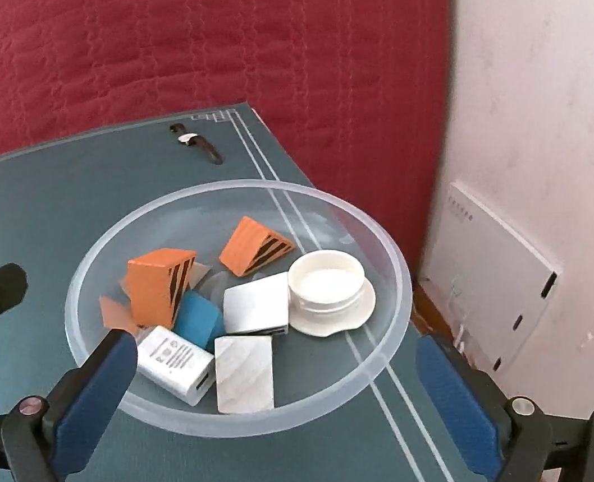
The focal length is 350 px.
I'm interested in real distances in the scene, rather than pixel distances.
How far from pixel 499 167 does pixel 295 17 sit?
545 millimetres

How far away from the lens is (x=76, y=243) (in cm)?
28.8

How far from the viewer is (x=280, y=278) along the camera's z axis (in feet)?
0.632

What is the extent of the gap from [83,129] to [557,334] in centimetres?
106.3

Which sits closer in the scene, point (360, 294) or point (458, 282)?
point (360, 294)

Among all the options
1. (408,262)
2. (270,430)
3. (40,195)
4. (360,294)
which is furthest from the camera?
(408,262)

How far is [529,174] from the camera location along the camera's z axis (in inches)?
23.62

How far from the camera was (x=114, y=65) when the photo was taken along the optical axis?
53.1 centimetres

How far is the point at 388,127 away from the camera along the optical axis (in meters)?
0.771

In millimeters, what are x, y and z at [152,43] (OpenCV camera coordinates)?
(-264, -369, 533)

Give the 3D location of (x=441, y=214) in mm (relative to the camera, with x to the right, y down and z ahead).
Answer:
(410, -72, 928)

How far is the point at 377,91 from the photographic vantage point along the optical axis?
0.711m

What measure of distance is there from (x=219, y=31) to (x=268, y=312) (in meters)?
0.582

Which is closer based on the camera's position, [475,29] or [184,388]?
[184,388]

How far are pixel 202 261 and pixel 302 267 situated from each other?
86 millimetres

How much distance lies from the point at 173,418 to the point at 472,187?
85.0 cm

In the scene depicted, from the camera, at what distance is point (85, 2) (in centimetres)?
43.8

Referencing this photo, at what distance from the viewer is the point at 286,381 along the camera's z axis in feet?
0.626

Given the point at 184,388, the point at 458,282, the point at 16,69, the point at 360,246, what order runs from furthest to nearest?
1. the point at 458,282
2. the point at 16,69
3. the point at 360,246
4. the point at 184,388

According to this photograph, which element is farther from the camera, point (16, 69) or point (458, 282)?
point (458, 282)

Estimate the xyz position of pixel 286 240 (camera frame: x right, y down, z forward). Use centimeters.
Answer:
(-0.9, -0.1, 27.2)

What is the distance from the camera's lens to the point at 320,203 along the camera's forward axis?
29.1 cm

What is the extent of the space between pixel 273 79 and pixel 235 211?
44.5 centimetres
